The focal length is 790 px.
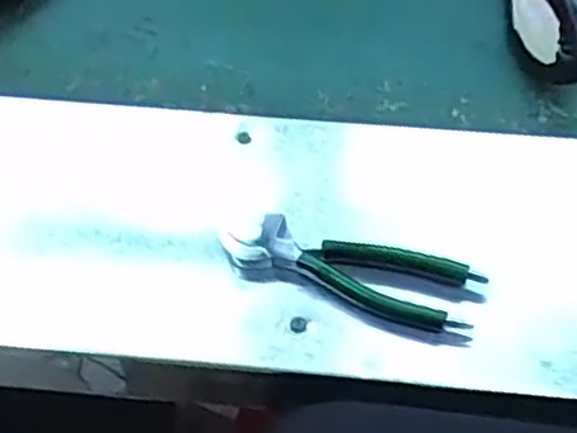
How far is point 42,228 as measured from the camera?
2.007 feet

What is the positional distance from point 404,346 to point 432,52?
13.65 inches

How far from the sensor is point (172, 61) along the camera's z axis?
0.76 metres

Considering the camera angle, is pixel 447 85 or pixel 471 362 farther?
pixel 447 85

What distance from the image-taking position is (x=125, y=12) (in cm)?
80.3

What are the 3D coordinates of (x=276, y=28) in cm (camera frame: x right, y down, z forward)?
(-1.0, -18.2, 78.7)

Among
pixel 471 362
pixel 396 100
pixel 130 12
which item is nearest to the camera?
pixel 471 362

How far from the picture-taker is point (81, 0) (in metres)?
0.82

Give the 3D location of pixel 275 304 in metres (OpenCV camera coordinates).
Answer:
(-0.009, 0.061, 0.549)

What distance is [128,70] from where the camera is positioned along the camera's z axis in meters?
0.75

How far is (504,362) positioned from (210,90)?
37.4 cm

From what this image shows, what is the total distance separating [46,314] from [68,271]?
0.04m

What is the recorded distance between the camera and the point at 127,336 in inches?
21.33

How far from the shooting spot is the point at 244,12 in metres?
0.81

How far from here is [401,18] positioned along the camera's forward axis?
0.81 meters

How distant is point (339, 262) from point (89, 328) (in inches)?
6.97

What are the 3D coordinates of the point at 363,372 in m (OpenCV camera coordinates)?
(0.049, 0.103, 0.510)

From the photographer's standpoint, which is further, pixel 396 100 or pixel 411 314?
pixel 396 100

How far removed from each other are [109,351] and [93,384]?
0.04 metres

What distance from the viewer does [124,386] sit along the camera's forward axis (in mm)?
555

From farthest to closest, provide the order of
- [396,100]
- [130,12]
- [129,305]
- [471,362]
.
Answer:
[130,12], [396,100], [129,305], [471,362]

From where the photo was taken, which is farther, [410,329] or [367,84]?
[367,84]

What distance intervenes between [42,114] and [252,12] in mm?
240
